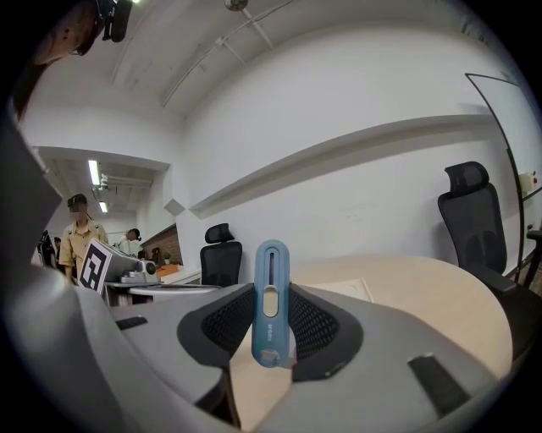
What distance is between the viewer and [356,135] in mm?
611

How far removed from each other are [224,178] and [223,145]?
344 mm

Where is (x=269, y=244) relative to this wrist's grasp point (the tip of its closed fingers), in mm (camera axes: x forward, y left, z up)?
(2, -6, 28)

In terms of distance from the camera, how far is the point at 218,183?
109.7 cm

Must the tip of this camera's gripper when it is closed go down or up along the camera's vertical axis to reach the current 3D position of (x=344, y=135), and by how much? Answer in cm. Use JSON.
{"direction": "up", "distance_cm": 52.8}

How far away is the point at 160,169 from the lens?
1300 mm

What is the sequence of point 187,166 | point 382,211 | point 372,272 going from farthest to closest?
1. point 187,166
2. point 382,211
3. point 372,272

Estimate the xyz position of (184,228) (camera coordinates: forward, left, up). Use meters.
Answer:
(1.413, 1.077, -0.157)

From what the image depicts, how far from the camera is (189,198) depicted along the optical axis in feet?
4.425

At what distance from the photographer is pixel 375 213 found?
67.1 cm

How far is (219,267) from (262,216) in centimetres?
61.4

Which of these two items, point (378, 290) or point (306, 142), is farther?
point (306, 142)

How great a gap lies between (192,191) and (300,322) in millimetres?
1577

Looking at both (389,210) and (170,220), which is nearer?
(389,210)

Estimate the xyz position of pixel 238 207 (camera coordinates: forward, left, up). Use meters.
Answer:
(1.176, 0.302, 0.081)

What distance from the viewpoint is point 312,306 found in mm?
69

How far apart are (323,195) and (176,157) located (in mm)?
1747

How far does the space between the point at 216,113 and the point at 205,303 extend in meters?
1.693

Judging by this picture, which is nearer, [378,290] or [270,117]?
[378,290]

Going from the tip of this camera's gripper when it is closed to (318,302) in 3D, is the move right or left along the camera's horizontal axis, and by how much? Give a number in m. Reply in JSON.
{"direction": "right", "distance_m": 0.037}

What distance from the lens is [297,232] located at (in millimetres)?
920

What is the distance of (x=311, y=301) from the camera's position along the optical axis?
0.071 metres

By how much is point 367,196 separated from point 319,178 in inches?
13.20

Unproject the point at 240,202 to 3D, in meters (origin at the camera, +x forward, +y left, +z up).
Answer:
(1.164, 0.283, 0.128)

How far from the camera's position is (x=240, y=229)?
118.1 cm

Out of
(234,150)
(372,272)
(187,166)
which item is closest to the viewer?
(372,272)

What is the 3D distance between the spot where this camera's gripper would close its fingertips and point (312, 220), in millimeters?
820
